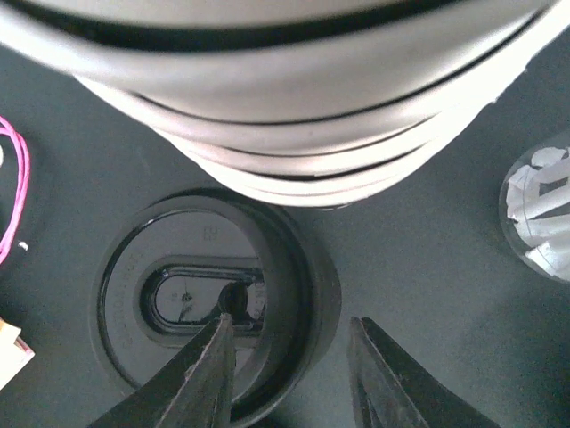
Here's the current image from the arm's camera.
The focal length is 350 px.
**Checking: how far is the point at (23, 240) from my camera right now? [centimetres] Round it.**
23 centimetres

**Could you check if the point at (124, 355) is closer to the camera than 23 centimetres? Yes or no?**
Yes

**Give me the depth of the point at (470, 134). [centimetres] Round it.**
19 centimetres

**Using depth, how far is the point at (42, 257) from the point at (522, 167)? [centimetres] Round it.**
29 centimetres

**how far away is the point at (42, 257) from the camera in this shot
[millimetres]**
222 millimetres

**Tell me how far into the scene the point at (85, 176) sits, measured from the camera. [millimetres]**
223 millimetres

